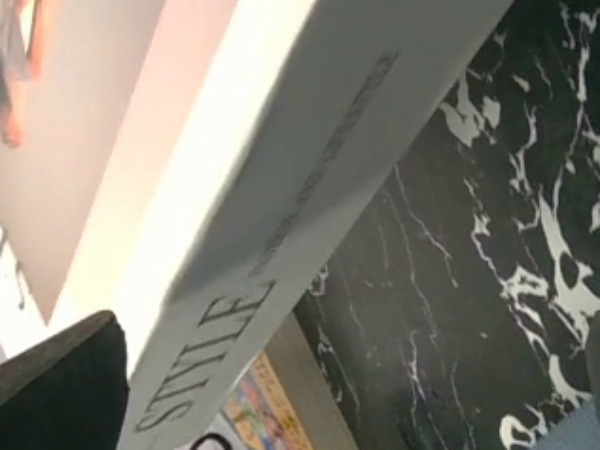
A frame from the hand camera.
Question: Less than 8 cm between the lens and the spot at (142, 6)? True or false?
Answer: false

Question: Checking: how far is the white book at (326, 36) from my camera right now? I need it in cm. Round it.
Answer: It's 11 cm away.

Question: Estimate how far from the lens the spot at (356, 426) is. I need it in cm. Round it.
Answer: It's 41 cm away.

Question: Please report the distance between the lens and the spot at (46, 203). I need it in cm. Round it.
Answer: Maybe 19 cm.

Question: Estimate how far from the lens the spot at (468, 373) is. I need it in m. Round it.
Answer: Estimated at 0.26 m.

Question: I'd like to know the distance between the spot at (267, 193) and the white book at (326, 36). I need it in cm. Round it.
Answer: Just about 4 cm.

